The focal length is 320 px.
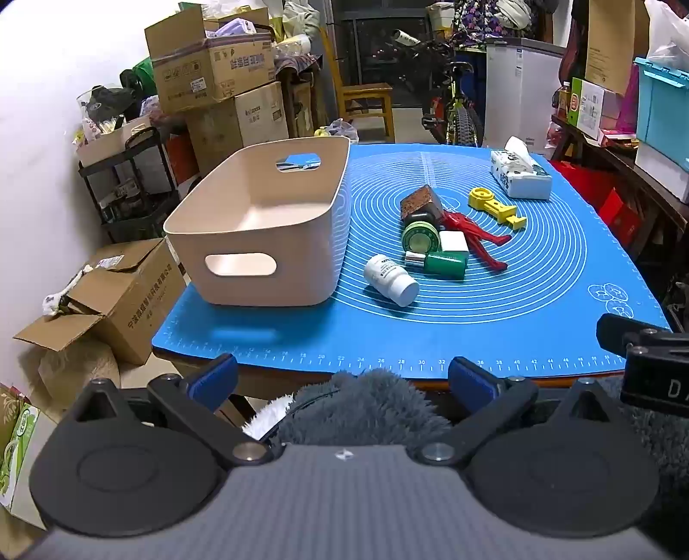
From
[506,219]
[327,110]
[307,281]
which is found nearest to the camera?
[307,281]

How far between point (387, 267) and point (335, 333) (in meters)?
0.093

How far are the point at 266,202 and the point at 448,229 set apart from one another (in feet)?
1.083

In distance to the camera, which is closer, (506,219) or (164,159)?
(506,219)

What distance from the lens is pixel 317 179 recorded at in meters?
0.549

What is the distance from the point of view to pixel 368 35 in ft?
8.329

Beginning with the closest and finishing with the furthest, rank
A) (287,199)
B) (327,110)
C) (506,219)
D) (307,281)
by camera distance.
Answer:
(307,281) < (506,219) < (287,199) < (327,110)

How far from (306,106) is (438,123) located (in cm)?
81.9

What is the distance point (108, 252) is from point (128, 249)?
0.122m

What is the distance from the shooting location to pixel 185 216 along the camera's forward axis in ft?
1.214

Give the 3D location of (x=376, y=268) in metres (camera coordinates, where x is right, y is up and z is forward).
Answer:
(0.034, 0.015, 0.363)

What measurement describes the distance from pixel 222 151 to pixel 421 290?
103.9 cm

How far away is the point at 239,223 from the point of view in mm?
518

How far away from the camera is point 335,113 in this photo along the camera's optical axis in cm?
206.2

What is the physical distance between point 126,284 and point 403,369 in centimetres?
91.5

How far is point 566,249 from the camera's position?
41.1 centimetres

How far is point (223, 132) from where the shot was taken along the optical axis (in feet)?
3.401

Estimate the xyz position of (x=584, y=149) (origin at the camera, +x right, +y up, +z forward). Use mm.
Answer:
(1106, 612, 1095)

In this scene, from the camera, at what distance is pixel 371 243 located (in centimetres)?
46.3

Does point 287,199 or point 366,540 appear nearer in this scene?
point 366,540

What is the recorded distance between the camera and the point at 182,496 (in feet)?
0.139

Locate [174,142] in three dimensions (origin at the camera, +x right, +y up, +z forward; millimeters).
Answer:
(-673, 544, 1042)

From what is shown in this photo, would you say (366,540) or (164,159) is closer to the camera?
(366,540)
